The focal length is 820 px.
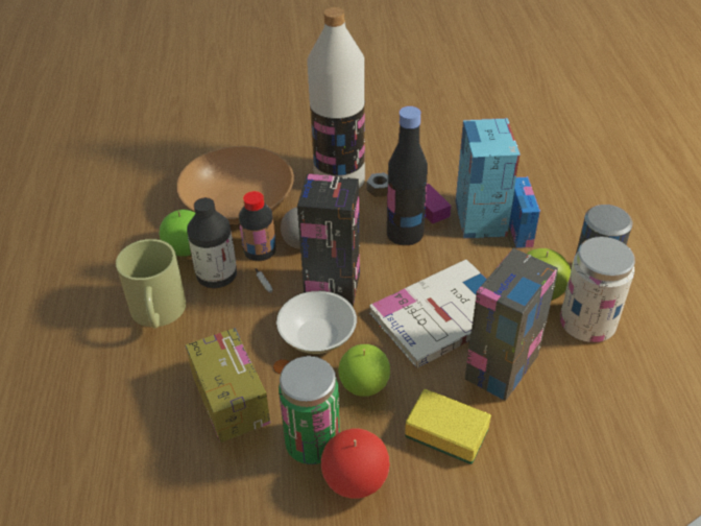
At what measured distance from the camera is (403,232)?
4.194 ft

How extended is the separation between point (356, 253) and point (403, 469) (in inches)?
12.69

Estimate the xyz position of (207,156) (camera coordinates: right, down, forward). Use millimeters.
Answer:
(-246, -183, 1401)

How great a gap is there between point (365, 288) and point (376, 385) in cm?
21.4

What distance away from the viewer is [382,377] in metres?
1.06

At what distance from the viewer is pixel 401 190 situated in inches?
48.09

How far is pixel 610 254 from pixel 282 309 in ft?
1.49

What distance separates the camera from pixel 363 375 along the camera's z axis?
3.438 ft

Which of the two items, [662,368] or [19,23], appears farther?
[19,23]

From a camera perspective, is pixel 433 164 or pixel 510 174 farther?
pixel 433 164

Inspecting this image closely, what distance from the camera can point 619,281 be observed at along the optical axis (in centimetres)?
106.7

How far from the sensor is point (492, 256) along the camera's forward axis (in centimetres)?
127.8

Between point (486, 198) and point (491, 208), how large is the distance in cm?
2.2

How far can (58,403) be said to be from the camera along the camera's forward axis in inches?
42.90

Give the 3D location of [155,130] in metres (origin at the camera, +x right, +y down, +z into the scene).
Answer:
(-0.365, -0.248, 1.535)

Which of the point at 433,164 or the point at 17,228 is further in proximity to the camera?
the point at 433,164

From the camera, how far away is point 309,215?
42.95 inches
